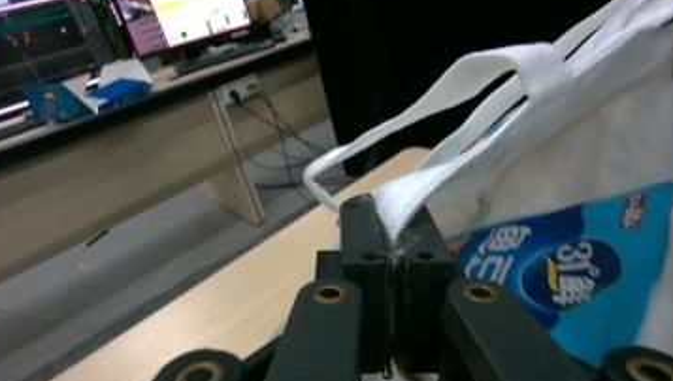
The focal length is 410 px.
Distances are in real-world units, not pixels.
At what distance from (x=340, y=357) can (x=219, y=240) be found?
194.8 cm

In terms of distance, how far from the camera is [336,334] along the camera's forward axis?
0.200ft

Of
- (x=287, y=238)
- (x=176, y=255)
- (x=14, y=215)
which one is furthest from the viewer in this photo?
(x=176, y=255)

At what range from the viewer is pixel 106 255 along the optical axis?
1.991 meters

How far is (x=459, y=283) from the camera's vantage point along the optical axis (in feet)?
0.240

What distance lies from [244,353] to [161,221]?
1938mm

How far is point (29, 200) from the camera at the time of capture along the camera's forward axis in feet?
4.399

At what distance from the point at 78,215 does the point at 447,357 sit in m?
1.663

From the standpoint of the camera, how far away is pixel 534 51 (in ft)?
0.436

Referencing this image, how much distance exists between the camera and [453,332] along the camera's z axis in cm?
6.8

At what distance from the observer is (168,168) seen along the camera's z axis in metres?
1.637

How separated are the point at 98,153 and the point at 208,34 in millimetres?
1167

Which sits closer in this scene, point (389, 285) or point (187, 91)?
point (389, 285)

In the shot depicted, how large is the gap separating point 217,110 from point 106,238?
3.313ft

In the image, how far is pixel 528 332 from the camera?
6.0 cm

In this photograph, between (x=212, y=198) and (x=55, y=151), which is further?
(x=212, y=198)

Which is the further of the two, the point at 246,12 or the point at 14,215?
the point at 246,12

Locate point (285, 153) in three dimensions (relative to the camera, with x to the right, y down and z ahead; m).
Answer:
(-0.313, -0.227, 2.557)

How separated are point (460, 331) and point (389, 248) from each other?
3.0 cm

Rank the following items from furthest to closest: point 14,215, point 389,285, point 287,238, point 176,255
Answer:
point 176,255
point 14,215
point 287,238
point 389,285

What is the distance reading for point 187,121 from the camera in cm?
164.8

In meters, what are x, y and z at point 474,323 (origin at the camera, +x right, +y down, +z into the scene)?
(0.022, 0.021, 0.063)

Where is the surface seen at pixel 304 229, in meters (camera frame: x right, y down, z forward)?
(-0.050, 0.062, 0.652)
